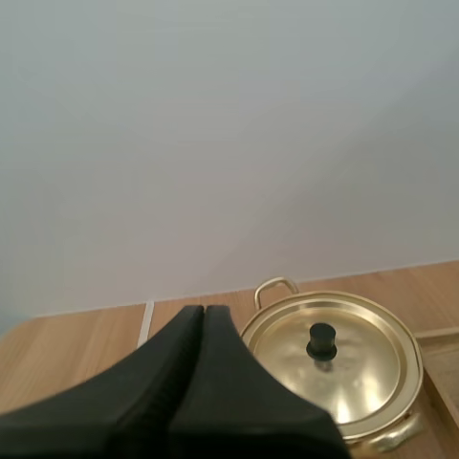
[request] Estimate where the black knob is relative to the camera in 3D, returning x, y, z in inches with axes x right, y down, z forward.
[reply] (2.5, 4.1, 12.4)
